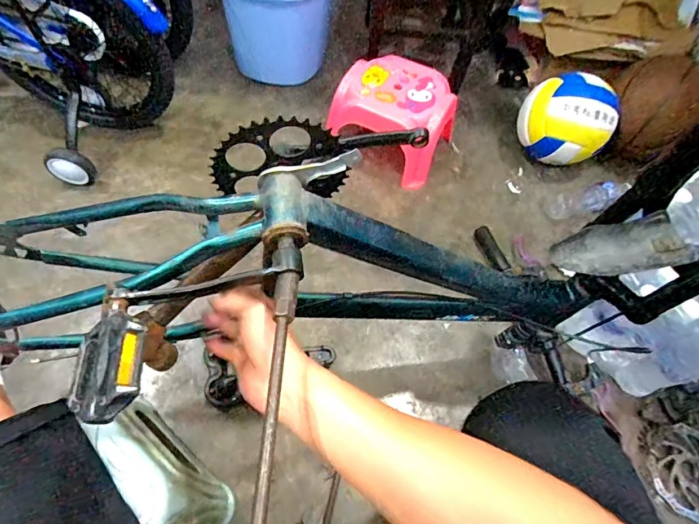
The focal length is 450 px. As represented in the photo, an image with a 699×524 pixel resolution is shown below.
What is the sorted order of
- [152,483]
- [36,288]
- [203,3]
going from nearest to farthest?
1. [152,483]
2. [36,288]
3. [203,3]

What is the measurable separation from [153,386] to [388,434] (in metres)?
0.667

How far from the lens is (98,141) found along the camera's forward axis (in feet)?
3.514

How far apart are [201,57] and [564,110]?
894mm

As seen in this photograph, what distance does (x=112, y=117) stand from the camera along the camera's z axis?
1.091m

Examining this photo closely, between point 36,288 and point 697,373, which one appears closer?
point 697,373

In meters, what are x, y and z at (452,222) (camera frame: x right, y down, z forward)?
(0.236, -0.092, 1.077)

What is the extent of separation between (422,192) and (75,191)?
82.7cm

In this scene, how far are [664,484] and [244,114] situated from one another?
1.168 m

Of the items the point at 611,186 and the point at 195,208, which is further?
the point at 611,186

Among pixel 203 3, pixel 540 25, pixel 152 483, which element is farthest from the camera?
pixel 540 25

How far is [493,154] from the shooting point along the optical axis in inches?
47.22

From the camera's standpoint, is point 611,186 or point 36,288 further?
point 611,186

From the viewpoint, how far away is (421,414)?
85.7 cm

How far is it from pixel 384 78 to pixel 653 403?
0.867m

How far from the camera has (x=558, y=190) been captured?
1176mm

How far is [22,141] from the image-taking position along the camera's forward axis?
3.456ft

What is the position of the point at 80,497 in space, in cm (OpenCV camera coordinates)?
(-33.3, 29.1, 52.2)

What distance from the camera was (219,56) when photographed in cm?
116.7

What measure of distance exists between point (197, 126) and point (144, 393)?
2.227ft

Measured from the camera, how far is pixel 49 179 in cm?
99.4

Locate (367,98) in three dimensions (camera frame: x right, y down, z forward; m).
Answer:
(0.037, -0.367, 1.014)

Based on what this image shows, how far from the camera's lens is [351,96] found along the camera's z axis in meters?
1.026
